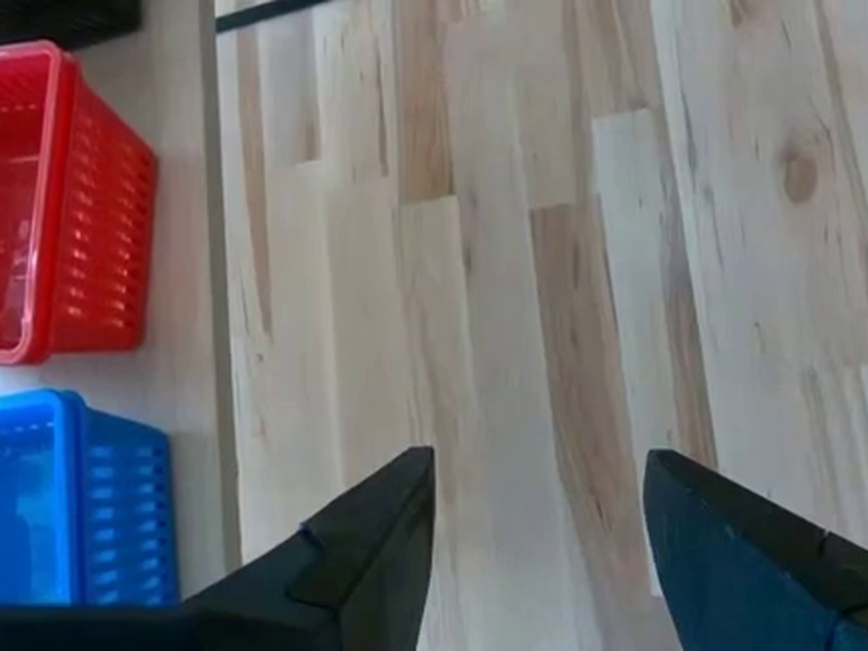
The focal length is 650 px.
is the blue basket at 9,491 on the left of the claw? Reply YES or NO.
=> YES.
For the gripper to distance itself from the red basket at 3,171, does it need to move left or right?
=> right
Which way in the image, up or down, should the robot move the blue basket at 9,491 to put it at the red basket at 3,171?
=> up
